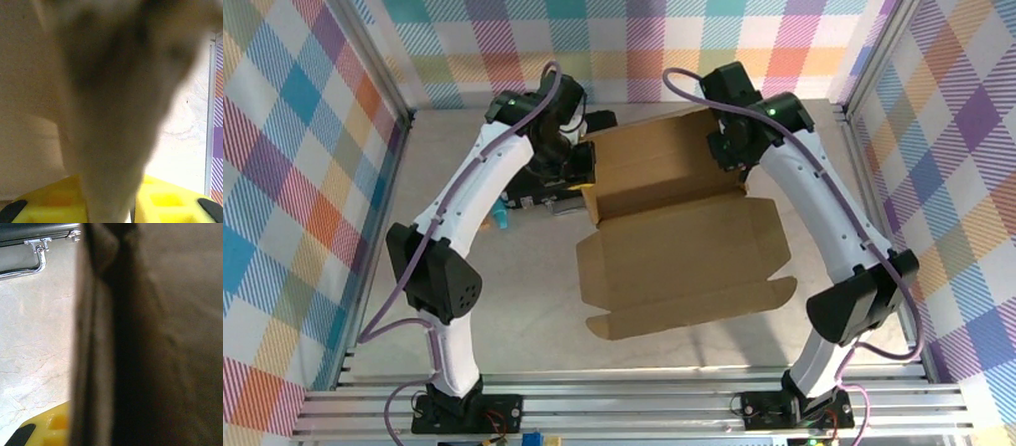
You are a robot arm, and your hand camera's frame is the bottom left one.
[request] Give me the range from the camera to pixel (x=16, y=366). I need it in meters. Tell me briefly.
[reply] The camera is separated from pixel (x=16, y=366) by 0.267 m.
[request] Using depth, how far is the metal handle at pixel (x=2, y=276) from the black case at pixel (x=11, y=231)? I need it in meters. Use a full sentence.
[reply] As the crow flies, the metal handle at pixel (x=2, y=276) to the black case at pixel (x=11, y=231) is 0.069 m.
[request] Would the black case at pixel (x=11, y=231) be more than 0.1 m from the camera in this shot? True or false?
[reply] true
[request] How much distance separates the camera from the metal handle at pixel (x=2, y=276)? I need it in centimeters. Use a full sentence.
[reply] From the lens, the metal handle at pixel (x=2, y=276) is about 22.5 cm away.
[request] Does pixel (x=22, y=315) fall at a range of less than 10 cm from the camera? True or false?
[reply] false
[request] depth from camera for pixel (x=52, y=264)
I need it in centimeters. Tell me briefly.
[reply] The distance from the camera to pixel (x=52, y=264) is 25.4 cm.
